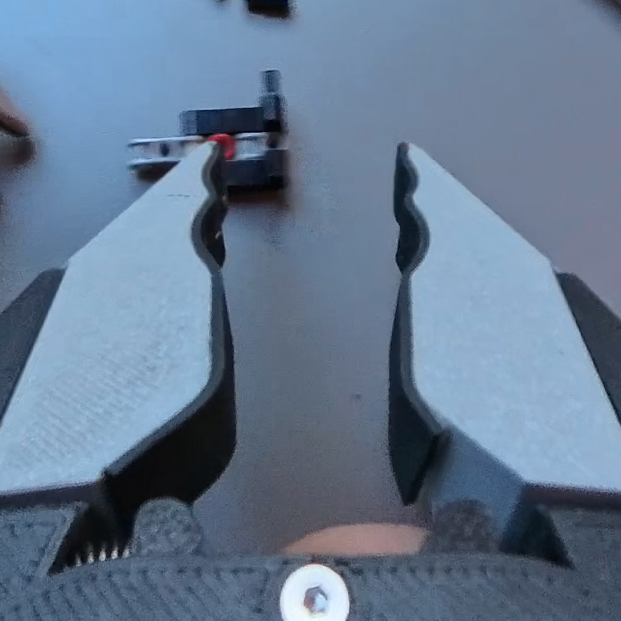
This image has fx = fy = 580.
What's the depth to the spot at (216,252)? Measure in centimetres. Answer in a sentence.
The distance from the camera to the spot at (216,252) comes out to 12.3 cm.
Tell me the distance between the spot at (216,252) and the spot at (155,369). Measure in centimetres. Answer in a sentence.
The real-world distance between the spot at (216,252) and the spot at (155,369) is approximately 4.8 cm.
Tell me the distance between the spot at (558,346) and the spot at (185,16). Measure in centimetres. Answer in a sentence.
Measured point to point, the spot at (558,346) and the spot at (185,16) are 15.5 cm apart.
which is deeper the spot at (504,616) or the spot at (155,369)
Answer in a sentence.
In terms of distance to the camera, between the spot at (504,616) and the spot at (155,369) the larger belongs to the spot at (155,369).
